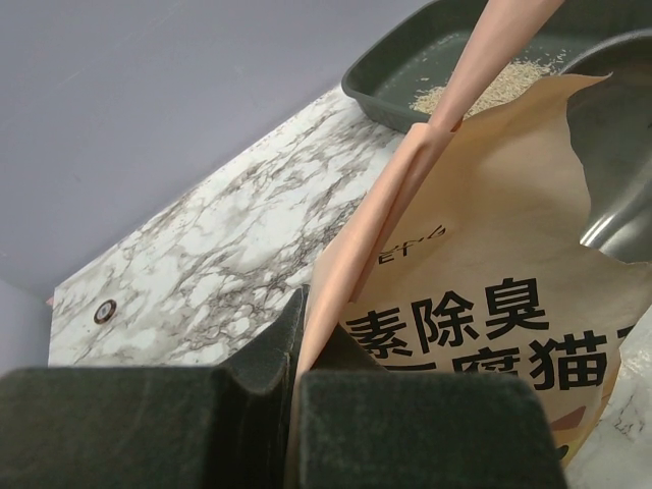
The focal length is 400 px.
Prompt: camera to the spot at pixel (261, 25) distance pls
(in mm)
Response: 629 millimeters

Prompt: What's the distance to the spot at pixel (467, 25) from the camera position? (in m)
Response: 0.624 meters

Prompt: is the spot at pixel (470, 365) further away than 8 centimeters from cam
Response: Yes

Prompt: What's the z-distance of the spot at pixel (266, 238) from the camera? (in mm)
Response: 544 millimeters

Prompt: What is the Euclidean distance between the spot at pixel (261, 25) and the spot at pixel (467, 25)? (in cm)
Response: 32.6 centimeters

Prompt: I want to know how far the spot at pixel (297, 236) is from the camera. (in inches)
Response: 20.5 inches

